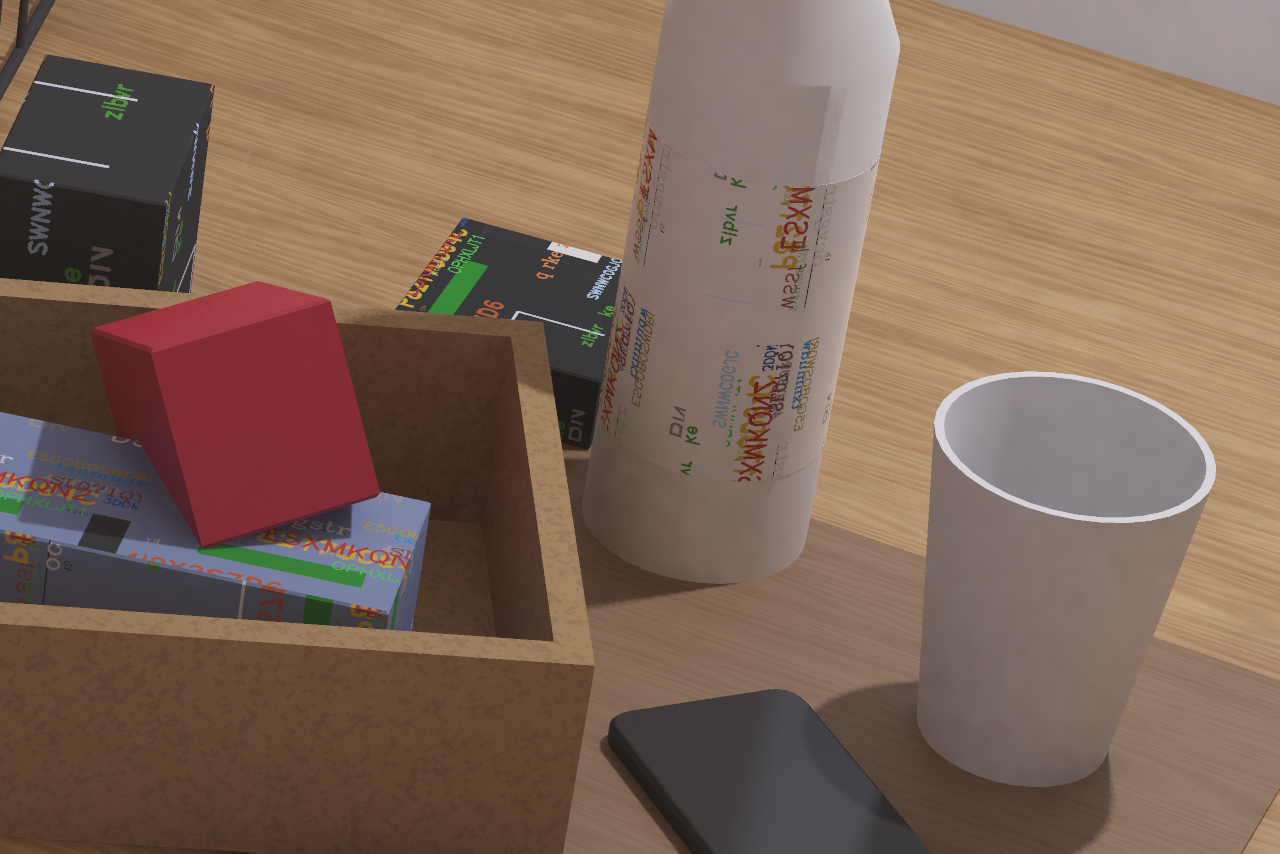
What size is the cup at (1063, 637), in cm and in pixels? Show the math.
True size ≈ 12.9 cm
Edges: (1054, 785), (1079, 376)
Size in the image = √((1079 - 1054)² + (785 - 376)²) = 410 px
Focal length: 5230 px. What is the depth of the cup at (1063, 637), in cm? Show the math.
Distance from the camera = focal length · true size / size in the image = 5230 · 12.9 / 410 = 164.6 cm
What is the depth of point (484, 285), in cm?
181.3
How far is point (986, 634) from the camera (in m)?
1.616
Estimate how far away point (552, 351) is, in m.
1.781
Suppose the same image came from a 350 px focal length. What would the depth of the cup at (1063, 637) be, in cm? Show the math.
Distance from the camera = focal length · true size / size in the image = 350 · 12.9 / 410 = 11.0 cm
